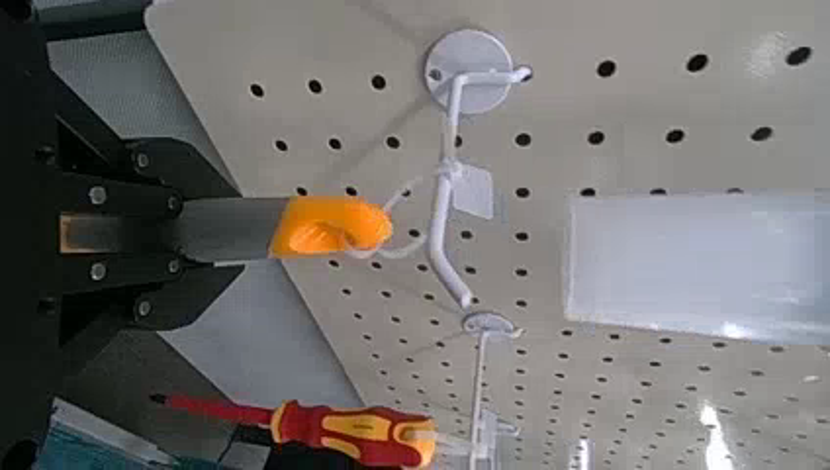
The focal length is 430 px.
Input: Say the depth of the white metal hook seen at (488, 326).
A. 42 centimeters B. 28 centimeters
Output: B
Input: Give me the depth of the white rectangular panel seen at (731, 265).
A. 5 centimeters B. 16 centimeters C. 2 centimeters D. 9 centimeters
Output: D
